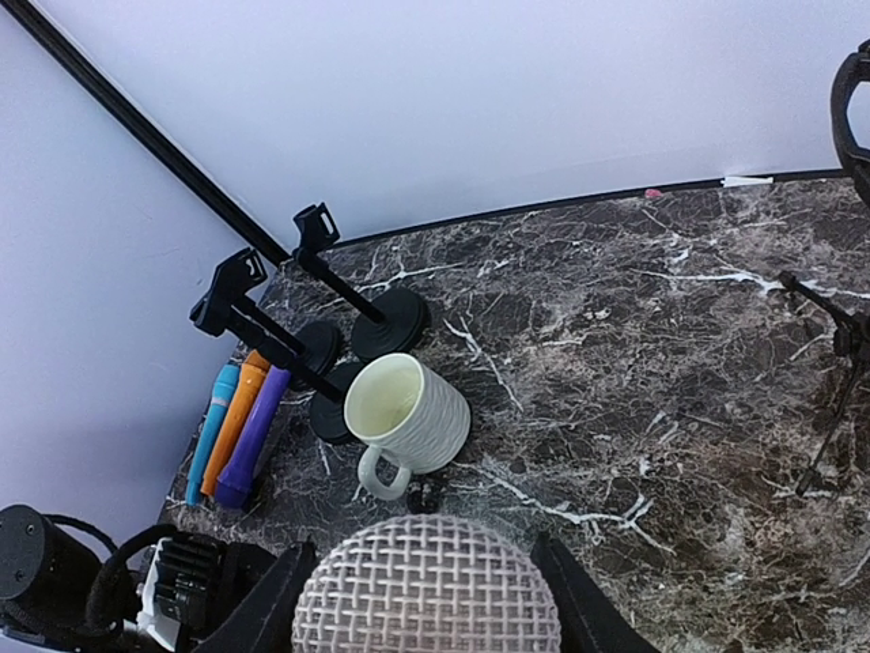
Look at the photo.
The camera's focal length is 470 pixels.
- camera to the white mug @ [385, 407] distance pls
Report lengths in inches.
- 18.1 in
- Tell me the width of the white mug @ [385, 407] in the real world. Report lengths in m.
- 0.117 m
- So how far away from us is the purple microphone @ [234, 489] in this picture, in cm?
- 54.6 cm
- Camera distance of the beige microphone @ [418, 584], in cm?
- 6.0 cm
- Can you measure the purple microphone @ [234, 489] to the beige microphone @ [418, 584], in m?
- 0.570 m
